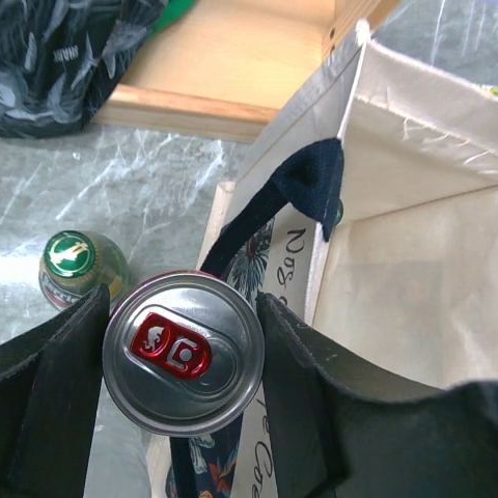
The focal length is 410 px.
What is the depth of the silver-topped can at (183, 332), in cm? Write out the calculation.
Real span ~ 5.1 cm
Opposite edges: (183, 272), (183, 436)
Span in the image = 436 - 272 = 164 px
Distance = focal length * real span / span in the image = 410 * 5.1 / 164 = 12.8 cm
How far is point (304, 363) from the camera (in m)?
0.083
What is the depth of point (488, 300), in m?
0.242
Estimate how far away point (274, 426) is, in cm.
11.4
